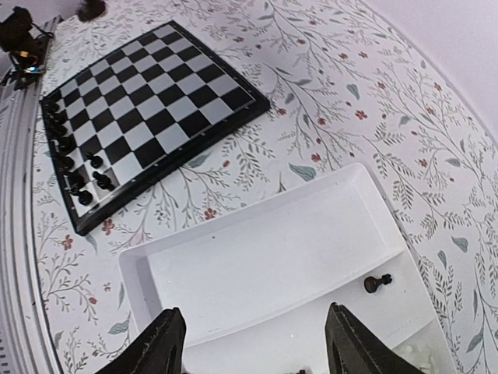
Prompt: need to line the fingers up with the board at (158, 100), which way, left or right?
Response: left

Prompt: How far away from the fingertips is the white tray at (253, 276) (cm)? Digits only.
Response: 16.1

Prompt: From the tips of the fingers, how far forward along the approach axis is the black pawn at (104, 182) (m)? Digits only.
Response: 0.187

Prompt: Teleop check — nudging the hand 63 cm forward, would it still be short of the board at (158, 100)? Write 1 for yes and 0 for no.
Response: 0

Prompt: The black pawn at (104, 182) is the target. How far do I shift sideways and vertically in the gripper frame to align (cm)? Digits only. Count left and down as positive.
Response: (+16.7, +2.7)

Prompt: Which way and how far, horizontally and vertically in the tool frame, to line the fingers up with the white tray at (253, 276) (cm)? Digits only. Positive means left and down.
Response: (-0.2, +10.1)

